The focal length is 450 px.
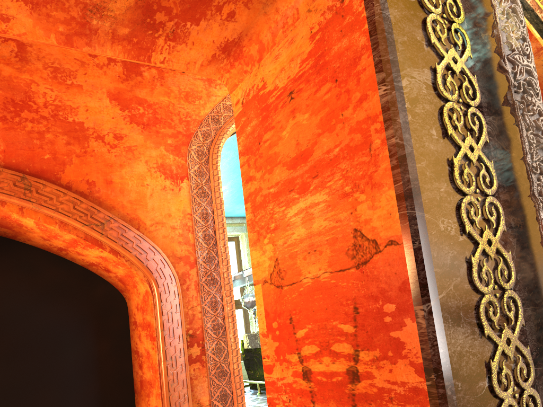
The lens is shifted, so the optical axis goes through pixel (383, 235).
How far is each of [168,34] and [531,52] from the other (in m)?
1.52

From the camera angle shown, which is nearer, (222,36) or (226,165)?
(222,36)

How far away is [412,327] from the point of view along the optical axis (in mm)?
1375

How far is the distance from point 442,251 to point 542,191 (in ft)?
1.80

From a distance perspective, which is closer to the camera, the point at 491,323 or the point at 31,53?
the point at 491,323

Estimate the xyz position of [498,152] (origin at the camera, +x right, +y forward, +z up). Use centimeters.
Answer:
(45, 176, 32)

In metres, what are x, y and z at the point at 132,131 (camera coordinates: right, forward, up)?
(-2.19, 3.96, 0.91)

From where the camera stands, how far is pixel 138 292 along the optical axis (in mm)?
4010

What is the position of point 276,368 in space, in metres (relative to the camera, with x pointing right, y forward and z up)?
(-0.46, 2.03, -0.60)

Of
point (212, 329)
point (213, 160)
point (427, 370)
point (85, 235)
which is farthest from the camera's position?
point (213, 160)

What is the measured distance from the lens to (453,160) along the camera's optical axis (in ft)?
5.04

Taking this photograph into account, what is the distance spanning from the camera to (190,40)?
1.95 meters

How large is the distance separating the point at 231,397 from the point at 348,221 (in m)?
3.08

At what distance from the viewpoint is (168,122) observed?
419cm

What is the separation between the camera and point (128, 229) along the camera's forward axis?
12.3ft

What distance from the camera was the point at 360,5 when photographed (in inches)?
60.1

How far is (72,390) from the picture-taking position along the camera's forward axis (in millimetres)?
3967

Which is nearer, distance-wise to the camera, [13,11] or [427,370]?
[427,370]

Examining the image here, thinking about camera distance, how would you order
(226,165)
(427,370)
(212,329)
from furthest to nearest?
(226,165)
(212,329)
(427,370)

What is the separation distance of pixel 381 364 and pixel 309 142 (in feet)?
2.94

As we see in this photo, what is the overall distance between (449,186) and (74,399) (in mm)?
4111

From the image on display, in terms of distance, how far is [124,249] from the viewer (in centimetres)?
370

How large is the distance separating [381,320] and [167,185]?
3.31 m
